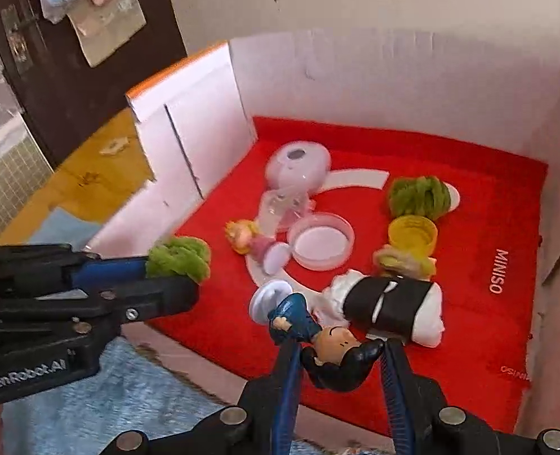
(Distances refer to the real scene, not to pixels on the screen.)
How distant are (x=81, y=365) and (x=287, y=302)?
80 millimetres

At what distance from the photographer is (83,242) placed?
300 millimetres

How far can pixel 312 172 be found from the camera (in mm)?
250

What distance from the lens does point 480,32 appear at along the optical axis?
860 millimetres

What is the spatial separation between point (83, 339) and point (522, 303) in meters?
0.21

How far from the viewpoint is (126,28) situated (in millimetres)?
1161

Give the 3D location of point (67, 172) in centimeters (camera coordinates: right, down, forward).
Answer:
(-33.2, -9.1, 46.4)

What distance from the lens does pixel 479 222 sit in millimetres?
203

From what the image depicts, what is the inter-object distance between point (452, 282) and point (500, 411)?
0.267ft

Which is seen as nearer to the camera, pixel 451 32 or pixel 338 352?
pixel 338 352

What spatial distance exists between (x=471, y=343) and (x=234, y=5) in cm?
148.0

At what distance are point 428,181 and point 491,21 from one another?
1.04m

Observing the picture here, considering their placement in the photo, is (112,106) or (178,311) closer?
(178,311)

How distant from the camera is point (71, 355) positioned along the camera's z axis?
3.79 inches

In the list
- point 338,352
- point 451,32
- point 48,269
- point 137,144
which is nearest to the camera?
point 338,352

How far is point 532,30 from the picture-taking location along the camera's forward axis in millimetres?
748

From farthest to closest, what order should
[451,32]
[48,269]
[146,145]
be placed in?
1. [451,32]
2. [146,145]
3. [48,269]

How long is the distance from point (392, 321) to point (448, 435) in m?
0.09

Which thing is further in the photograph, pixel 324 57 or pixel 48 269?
pixel 324 57

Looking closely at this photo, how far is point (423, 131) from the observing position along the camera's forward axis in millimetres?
239

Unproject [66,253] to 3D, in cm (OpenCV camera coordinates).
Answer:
(-12.0, 1.1, 16.7)

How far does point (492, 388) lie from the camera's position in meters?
0.13

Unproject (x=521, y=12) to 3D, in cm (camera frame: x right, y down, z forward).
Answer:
(69.5, -70.0, 72.9)
